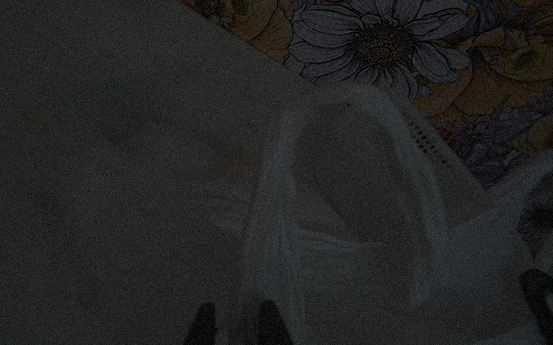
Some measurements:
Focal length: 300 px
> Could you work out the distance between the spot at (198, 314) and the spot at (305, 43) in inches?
23.6
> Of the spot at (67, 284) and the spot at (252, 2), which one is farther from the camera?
spot at (252, 2)
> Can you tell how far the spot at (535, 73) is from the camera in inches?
24.8
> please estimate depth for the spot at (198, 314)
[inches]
3.2
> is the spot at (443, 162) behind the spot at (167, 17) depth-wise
yes
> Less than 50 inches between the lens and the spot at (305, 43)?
yes
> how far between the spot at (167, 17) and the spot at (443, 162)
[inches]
21.6
